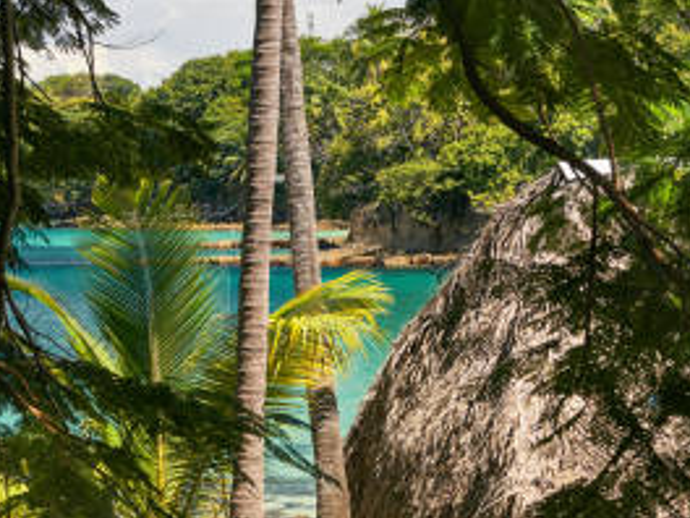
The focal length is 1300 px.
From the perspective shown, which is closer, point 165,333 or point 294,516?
point 165,333

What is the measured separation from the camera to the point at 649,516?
2.88 metres

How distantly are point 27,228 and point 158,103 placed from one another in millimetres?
555

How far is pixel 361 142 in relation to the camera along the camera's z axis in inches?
1544

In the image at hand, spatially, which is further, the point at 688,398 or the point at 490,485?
the point at 490,485

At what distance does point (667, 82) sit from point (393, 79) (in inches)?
37.1

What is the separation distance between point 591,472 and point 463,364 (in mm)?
1266

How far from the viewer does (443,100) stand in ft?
11.7

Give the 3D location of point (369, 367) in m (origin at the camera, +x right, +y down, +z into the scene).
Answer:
(0.52, 2.34, 28.43)

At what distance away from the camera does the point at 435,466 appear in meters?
7.03

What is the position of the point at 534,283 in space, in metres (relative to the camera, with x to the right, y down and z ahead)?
(0.44, 0.06, 3.07)

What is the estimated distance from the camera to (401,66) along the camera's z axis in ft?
12.0

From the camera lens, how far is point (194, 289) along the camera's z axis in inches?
327

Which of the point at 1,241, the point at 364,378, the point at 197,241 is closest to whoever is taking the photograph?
the point at 1,241

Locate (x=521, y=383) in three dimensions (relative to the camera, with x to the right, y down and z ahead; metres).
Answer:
(0.90, 0.63, 6.77)

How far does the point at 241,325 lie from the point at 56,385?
4516 mm

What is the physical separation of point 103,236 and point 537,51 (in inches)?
208

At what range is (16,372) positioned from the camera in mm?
2831

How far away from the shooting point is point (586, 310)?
2.92m

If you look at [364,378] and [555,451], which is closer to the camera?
[555,451]

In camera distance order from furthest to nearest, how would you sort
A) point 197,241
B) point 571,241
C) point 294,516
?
1. point 294,516
2. point 197,241
3. point 571,241

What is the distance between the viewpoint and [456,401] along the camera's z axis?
7150 mm

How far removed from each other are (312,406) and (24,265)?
499 centimetres
